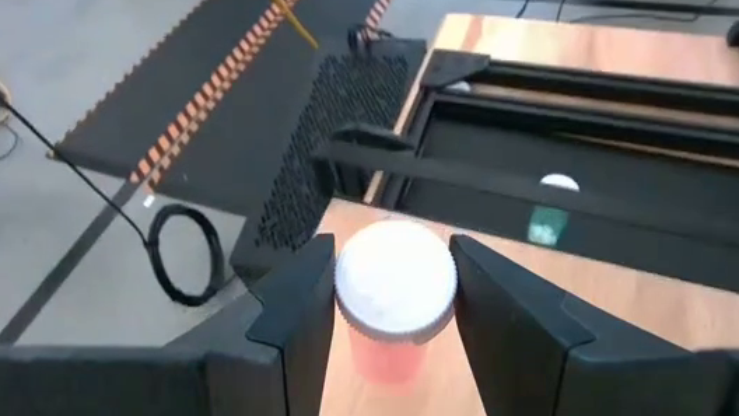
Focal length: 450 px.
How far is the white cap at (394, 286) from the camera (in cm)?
10.6
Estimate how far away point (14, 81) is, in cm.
218.4
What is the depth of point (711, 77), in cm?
44.2
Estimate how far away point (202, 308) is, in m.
1.293
